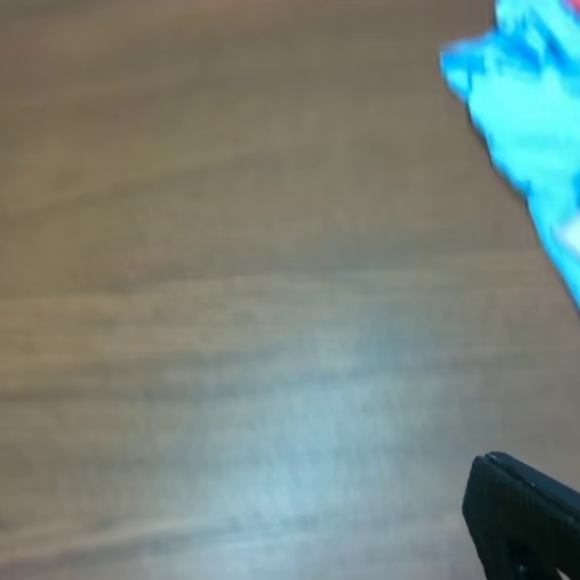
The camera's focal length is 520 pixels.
After a 20 centimetres push forward along its pointing axis, is the end effector still shy of the light blue garment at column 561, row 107? Yes or no? yes
Horizontally speaking, is the light blue garment right of the tool tip? Yes or no? yes
